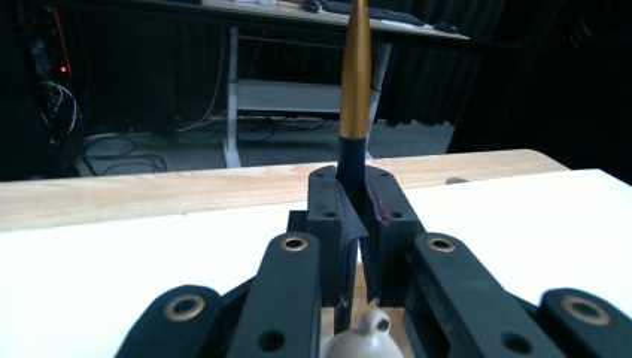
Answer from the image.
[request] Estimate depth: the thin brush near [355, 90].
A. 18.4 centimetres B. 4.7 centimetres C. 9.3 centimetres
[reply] C.
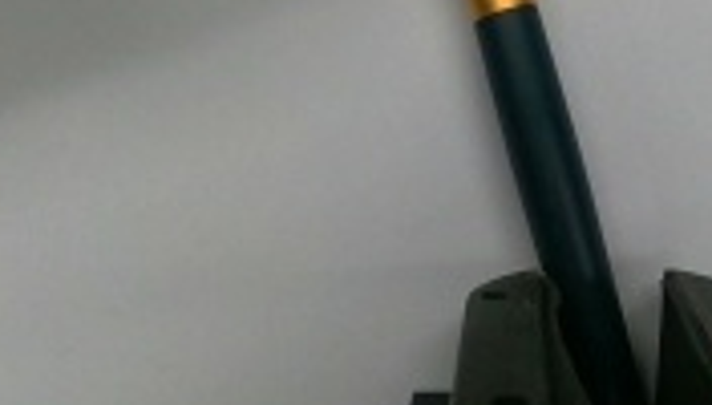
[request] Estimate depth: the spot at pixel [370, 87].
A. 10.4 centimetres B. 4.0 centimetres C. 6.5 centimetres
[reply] A.
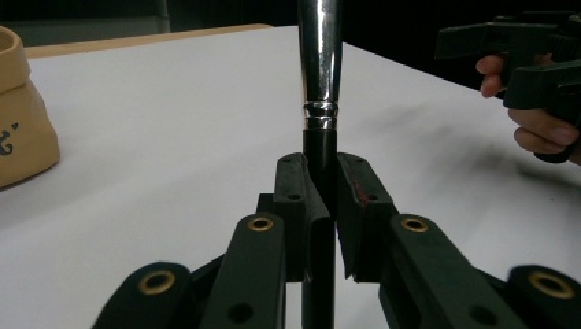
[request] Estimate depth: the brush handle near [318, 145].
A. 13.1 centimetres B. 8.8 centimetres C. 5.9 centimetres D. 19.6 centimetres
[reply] B.
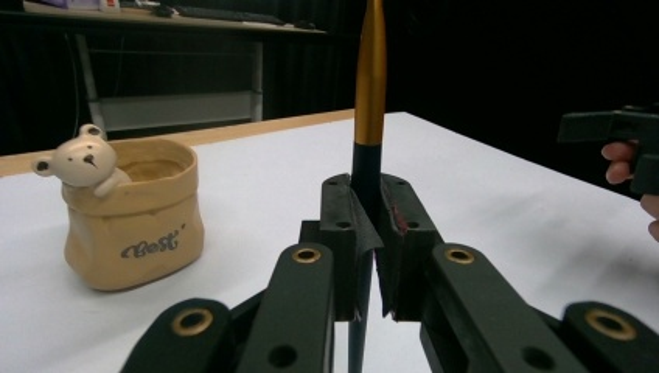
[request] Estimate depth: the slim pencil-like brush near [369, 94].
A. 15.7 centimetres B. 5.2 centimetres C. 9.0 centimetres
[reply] C.
